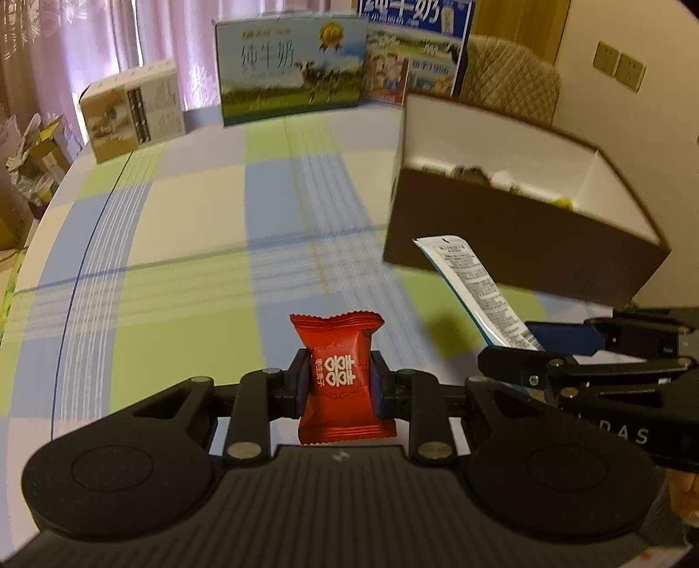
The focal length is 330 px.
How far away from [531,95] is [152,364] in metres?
1.037

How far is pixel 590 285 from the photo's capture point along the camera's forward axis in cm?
29.8

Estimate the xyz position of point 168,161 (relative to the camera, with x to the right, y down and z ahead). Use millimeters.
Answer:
(-277, -187, 447)

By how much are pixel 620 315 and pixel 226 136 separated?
57.7 centimetres

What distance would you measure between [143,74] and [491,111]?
22.27 inches

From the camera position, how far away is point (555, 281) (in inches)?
12.08

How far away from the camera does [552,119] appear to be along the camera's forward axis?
0.783 meters

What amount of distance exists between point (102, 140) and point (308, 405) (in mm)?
570

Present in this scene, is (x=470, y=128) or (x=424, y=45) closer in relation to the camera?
(x=470, y=128)

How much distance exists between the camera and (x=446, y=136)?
446 mm

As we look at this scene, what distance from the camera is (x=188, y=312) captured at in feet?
0.937

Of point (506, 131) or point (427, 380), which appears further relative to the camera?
point (506, 131)

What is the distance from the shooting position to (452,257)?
19.6cm

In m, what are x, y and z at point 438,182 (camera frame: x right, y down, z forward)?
(0.080, -0.079, 0.253)

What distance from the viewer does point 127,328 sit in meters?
0.267

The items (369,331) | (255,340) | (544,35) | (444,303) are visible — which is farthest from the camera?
(544,35)

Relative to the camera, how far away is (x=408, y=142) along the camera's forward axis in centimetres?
47.1

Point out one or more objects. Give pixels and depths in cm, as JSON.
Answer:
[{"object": "checked tablecloth", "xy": [197, 262], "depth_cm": 32.5}, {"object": "red candy packet", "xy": [339, 350], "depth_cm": 14.3}, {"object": "tube", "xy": [476, 284], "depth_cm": 18.5}, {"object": "brown box", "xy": [524, 249], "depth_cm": 28.4}, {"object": "small beige box", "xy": [131, 114], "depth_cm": 41.6}]
